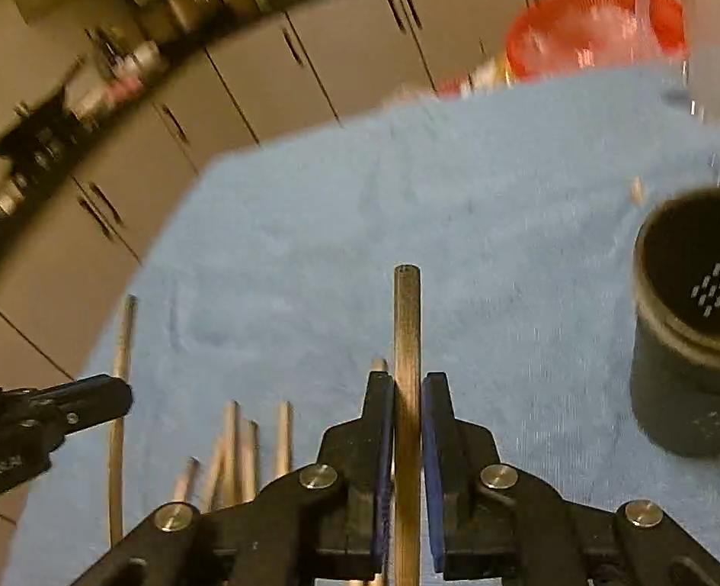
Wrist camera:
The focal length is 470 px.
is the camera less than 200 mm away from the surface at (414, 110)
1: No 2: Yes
1
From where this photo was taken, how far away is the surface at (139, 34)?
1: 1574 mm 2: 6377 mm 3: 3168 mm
1
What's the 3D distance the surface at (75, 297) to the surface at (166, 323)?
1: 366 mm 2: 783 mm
2
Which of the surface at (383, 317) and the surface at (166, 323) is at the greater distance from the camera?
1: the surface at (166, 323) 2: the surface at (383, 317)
1
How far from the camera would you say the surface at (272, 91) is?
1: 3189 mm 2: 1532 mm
2
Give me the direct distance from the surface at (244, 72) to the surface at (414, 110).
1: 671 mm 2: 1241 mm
2
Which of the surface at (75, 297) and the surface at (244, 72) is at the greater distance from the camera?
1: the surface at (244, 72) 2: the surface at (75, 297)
1
